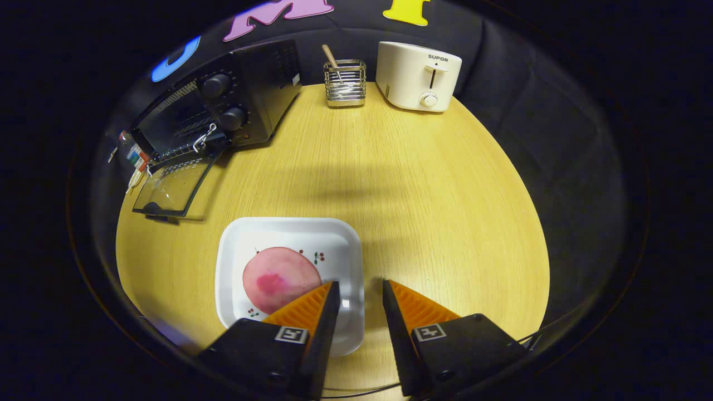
Give the pixel coordinates of a cream toaster. It may not be in the frame, in which case answer "NOT_FOUND".
Answer: (418, 76)
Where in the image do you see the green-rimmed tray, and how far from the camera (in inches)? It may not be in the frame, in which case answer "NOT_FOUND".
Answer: NOT_FOUND
Depth to the wooden worktop located at (424, 189), please. Measure in inches. No need to be exact. Leave out the unit. It may not be in the frame, in which case answer "NOT_FOUND".
Answer: 8
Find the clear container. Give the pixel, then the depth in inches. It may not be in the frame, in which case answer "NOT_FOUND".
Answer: NOT_FOUND
Range to the black toaster oven (inches)? No need to be exact. Leave out the unit. It may not be in the frame, in which case answer "NOT_FOUND".
Answer: 6
Locate a white square plate and estimate the distance from the camera (inches). It may not be in the frame, in which case answer "NOT_FOUND".
Answer: (234, 251), 6 in
